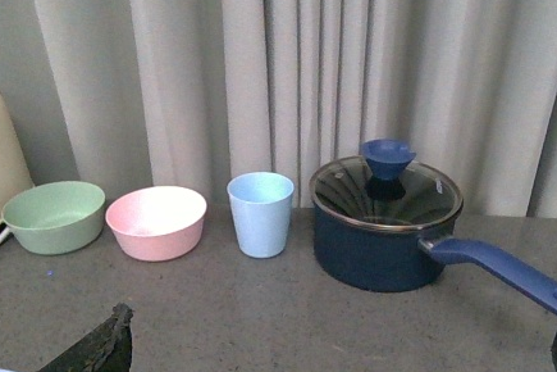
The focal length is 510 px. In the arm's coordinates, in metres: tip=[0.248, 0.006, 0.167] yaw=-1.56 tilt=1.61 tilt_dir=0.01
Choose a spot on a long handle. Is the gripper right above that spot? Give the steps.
Long handle: pixel (514, 277)
Where the gripper would land: below the image
Error right in the image ≈ 0.170 m
Error up in the image ≈ 0.279 m
Image right, in the arm's axes = (cos(yaw), sin(yaw)) = (cos(-1.56), sin(-1.56)) = (0.011, -1.000)
Image up, in the arm's axes = (-sin(yaw), cos(yaw)) = (1.000, 0.011)
Move = error right * image right + error up * image up = 0.170 * (0.011, -1.000) + 0.279 * (1.000, 0.011) = (0.281, -0.167) m
Goal = tip + move = (0.248, 0.006) + (0.281, -0.167) = (0.529, -0.161) m
Distance to move = sqrt(0.281^2 + (-0.167)^2) = 0.327 m
Lined up (within 0.02 m)? 0.327 >= 0.02, so no
